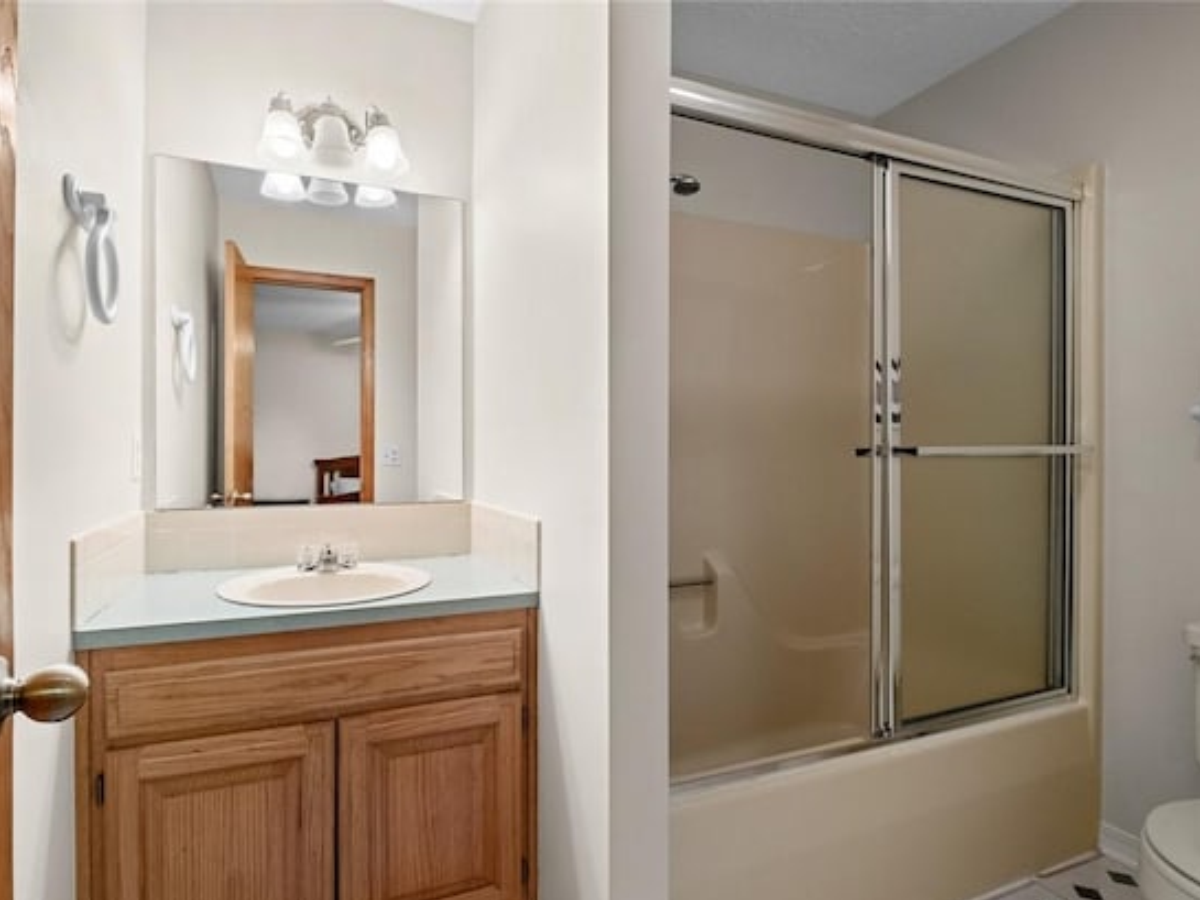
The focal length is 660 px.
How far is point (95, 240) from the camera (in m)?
1.210
